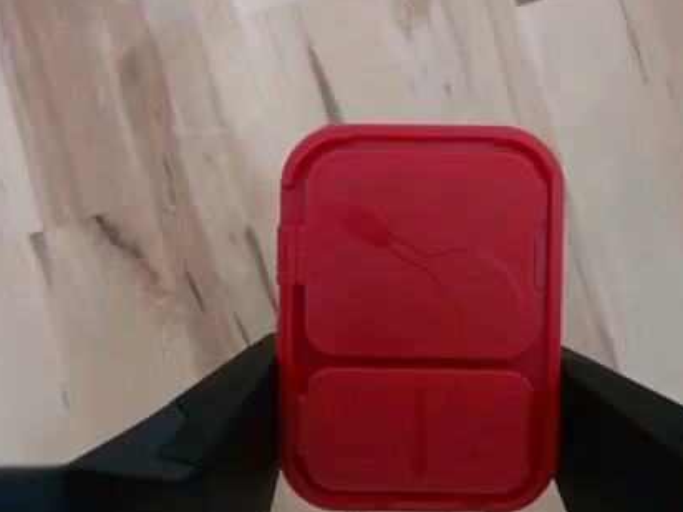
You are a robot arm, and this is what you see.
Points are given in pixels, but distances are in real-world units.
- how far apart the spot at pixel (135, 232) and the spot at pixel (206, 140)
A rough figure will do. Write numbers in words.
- thirty-nine millimetres
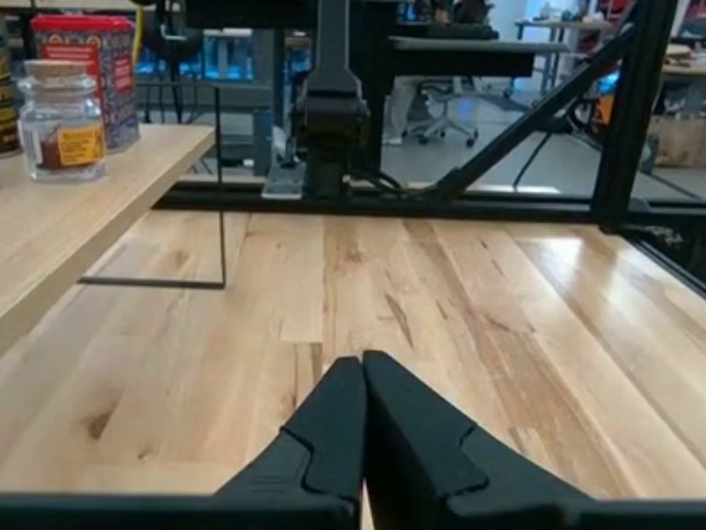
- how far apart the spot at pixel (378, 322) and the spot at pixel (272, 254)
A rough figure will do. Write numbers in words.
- one hundred eighty-six millimetres
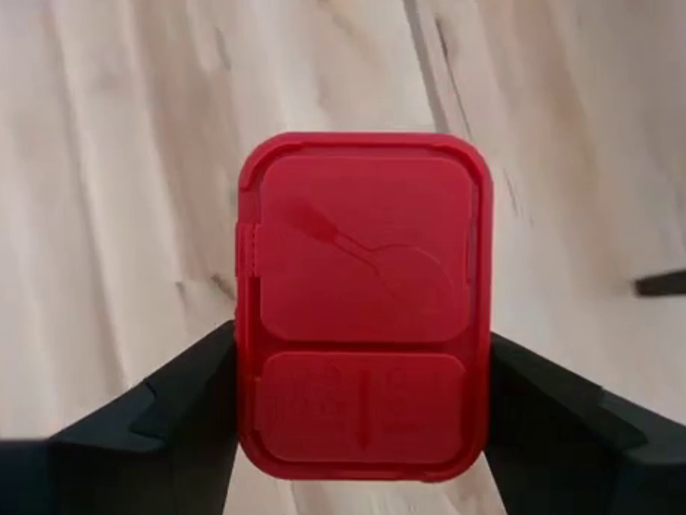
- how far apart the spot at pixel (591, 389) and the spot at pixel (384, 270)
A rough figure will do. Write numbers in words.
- thirty-eight millimetres
